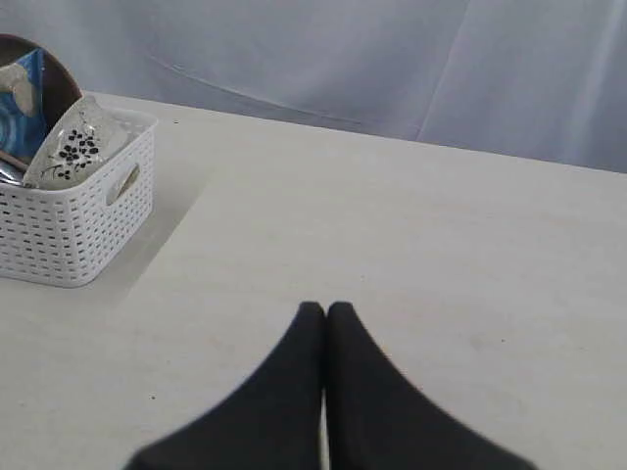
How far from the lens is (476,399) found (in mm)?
326

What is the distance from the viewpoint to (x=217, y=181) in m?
0.524

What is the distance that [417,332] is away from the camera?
371 millimetres

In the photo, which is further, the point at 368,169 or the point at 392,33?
the point at 392,33

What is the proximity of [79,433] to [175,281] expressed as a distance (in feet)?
0.442

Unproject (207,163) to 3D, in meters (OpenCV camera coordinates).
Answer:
(-0.121, -0.061, 0.554)

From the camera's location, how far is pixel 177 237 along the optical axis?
1.426 ft

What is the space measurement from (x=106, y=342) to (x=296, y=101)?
721mm

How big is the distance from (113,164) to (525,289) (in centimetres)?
36.0

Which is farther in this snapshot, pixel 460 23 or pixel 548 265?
pixel 460 23

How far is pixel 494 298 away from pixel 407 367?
0.120 metres

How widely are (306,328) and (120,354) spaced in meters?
0.265

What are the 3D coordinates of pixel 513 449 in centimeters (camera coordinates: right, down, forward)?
(12.3, 14.3, 29.9)

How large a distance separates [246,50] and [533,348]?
0.747 meters

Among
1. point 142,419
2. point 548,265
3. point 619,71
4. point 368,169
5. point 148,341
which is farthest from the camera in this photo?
point 619,71

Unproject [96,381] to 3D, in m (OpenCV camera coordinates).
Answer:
(-0.135, 0.103, 0.303)

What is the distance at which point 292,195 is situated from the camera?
516 mm

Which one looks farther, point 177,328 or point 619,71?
point 619,71

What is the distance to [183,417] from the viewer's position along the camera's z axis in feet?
0.953

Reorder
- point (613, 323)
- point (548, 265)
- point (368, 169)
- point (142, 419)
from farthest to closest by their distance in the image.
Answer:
1. point (368, 169)
2. point (548, 265)
3. point (613, 323)
4. point (142, 419)

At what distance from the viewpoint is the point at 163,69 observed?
3.095 feet

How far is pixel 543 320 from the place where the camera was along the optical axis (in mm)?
398

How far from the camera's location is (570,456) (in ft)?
0.980
